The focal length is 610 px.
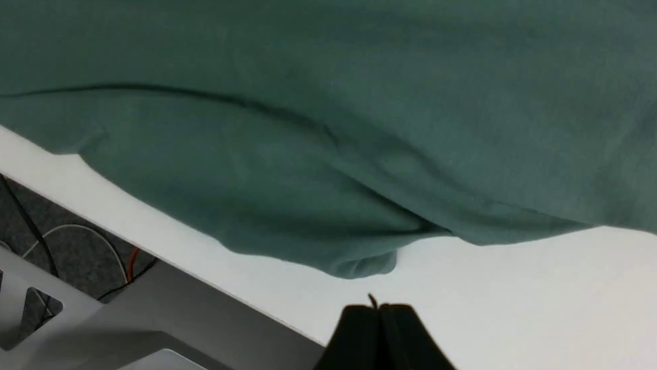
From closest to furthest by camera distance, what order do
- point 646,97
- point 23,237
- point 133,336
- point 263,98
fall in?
point 646,97
point 263,98
point 133,336
point 23,237

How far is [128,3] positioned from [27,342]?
418 mm

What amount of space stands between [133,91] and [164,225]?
63 millimetres

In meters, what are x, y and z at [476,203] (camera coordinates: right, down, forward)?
(0.054, 0.007, 0.221)

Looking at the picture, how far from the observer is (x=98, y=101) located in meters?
0.28

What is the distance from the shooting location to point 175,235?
28.8cm

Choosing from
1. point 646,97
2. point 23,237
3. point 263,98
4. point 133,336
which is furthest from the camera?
point 23,237

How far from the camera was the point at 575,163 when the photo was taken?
205 mm

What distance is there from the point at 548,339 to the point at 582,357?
1.3 cm

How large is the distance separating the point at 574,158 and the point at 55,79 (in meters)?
0.24

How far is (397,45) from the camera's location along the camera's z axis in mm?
226

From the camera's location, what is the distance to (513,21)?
0.21 m

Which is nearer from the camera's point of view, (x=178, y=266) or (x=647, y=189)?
(x=647, y=189)

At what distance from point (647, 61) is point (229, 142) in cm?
16.2

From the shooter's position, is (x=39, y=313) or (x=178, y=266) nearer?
(x=178, y=266)

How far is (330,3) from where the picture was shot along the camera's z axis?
0.24m

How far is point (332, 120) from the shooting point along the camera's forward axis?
23.6 cm

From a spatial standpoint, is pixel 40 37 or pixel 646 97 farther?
pixel 40 37

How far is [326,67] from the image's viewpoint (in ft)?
0.78

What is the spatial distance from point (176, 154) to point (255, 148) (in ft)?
0.13

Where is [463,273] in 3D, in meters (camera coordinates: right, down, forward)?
(0.053, 0.035, 0.234)

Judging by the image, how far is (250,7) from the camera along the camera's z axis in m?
0.25

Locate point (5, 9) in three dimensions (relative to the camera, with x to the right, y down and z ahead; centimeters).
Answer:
(-15.6, -8.5, 30.3)
